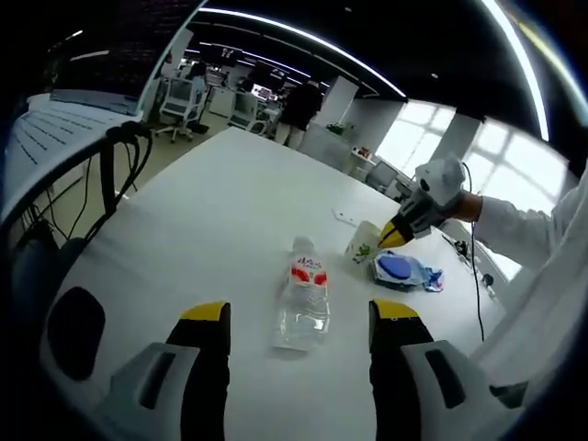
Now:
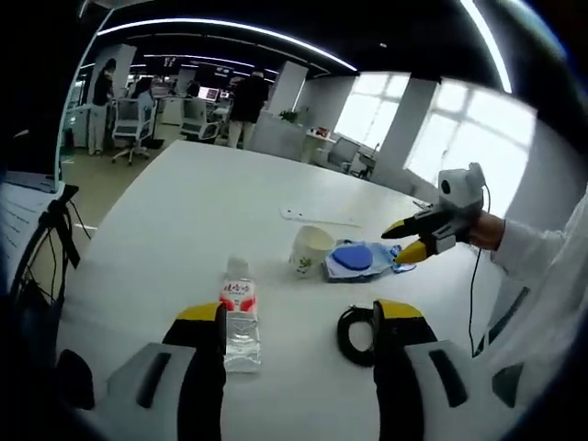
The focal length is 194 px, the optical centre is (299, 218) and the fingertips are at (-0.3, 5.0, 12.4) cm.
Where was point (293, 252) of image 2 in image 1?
[353, 239]
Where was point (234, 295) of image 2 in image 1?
[309, 268]
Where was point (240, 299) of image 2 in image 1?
[314, 273]
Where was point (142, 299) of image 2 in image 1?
[190, 259]
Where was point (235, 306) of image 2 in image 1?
[310, 278]
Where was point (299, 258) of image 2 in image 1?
[358, 245]
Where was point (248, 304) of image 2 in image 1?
[321, 278]
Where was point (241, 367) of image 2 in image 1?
[302, 341]
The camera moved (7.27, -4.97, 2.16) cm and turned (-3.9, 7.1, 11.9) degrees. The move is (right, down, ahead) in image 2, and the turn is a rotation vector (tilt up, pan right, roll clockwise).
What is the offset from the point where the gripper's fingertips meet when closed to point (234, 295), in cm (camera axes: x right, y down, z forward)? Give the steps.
In image 1: (309, 268)
Lens distortion: too large to triangulate
Estimated depth: about 21.5 cm
Right of the camera: about -8.0 cm
Down from the camera: about 9.4 cm
Offset = (right, down, depth) - fingertips = (-8.0, 9.4, 21.5) - (-0.3, 5.0, 12.4) = (-7.7, 4.4, 9.1) cm
Between the fingers? no
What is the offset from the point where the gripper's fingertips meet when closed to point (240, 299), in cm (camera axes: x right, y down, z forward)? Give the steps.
In image 1: (314, 273)
Lens distortion: too large to triangulate
Estimated depth: about 21.3 cm
Right of the camera: about -7.3 cm
Down from the camera: about 9.9 cm
Offset = (right, down, depth) - fingertips = (-7.3, 9.9, 21.3) - (-0.3, 5.0, 12.4) = (-7.0, 4.9, 8.9) cm
Between the fingers? no
